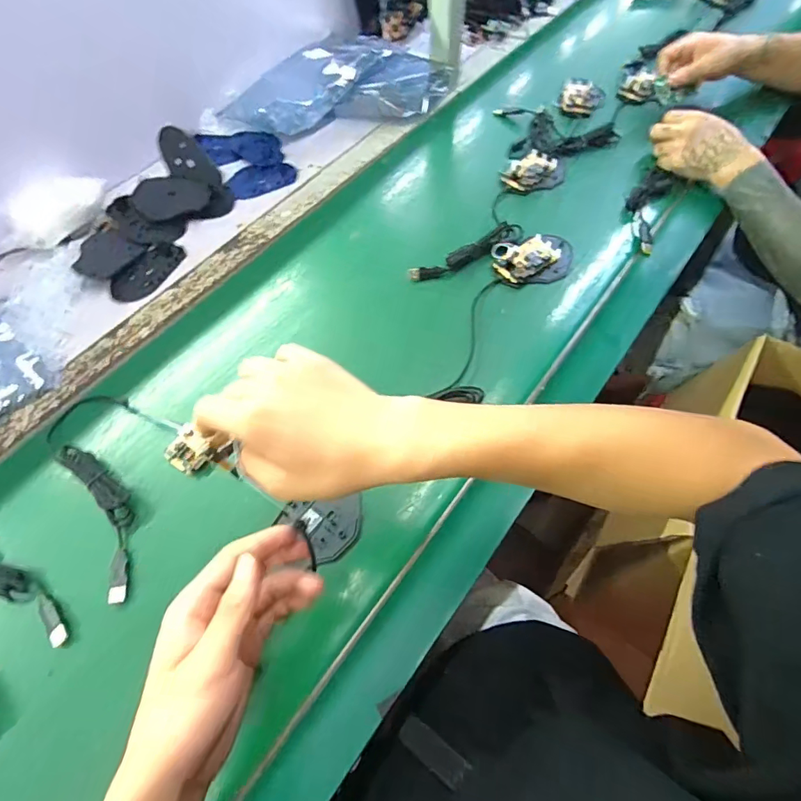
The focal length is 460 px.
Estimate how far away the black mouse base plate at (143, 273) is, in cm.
59.9
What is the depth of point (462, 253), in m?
0.575
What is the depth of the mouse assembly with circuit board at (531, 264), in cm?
58.7
